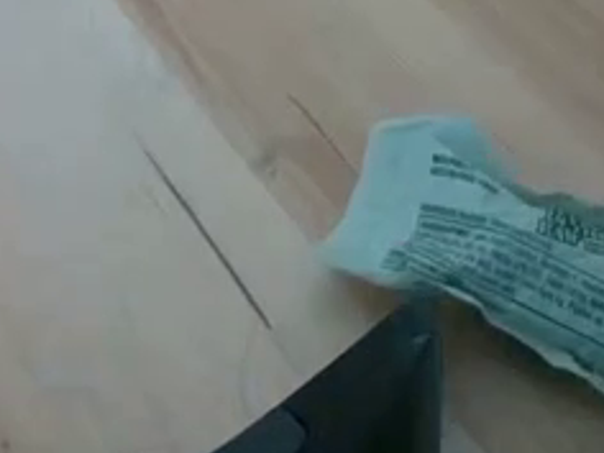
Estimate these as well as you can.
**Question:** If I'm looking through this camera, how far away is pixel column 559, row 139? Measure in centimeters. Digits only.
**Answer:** 12.5

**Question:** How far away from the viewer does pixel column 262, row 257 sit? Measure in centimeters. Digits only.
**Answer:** 12.1

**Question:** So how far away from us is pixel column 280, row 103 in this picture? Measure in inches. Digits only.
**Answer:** 5.3

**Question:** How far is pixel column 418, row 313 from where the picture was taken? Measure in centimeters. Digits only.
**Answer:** 10.2

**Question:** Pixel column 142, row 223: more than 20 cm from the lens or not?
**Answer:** No.

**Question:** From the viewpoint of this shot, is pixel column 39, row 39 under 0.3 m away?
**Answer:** Yes.

